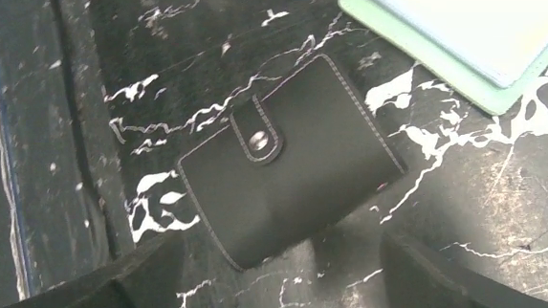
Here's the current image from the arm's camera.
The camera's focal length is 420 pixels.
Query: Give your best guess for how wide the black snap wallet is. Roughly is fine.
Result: 10 cm
